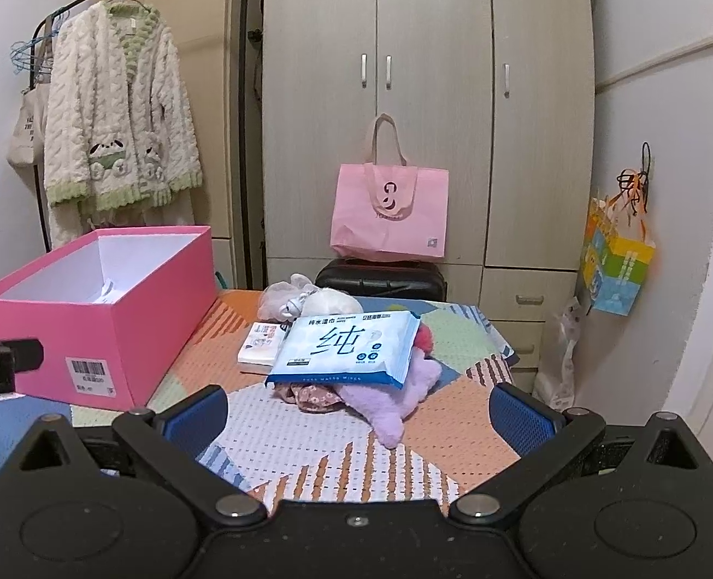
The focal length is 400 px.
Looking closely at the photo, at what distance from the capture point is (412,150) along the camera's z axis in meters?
1.149

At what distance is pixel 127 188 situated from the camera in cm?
100.1

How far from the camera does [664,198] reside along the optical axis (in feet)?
2.322

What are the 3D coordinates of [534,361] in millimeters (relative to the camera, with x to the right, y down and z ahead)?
(633, 255, 1349)

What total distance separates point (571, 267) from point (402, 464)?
3.820 feet

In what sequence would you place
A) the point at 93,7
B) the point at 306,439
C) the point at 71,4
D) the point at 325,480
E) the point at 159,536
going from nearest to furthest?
the point at 159,536, the point at 325,480, the point at 306,439, the point at 93,7, the point at 71,4

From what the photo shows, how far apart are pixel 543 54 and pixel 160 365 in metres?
1.260

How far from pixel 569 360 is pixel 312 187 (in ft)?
3.168

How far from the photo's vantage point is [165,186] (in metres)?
1.176

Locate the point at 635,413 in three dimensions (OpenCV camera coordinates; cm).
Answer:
(65.7, 28.8, 76.8)

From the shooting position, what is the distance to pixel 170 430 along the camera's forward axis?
0.297 feet

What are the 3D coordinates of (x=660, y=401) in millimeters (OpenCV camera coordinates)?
(644, 233, 666)

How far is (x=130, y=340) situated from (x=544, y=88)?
1232 millimetres

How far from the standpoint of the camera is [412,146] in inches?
45.06

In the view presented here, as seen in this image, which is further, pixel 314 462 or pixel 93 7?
pixel 93 7

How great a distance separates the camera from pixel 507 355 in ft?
2.122

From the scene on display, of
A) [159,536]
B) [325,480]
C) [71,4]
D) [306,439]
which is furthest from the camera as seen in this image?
[71,4]

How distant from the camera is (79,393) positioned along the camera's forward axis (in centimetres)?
31.5

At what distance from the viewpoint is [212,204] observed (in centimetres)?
137.9

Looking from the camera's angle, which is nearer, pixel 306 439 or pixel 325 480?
pixel 325 480

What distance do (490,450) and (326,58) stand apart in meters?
1.143

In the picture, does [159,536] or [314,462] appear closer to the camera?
[159,536]

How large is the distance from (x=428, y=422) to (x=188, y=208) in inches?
49.95
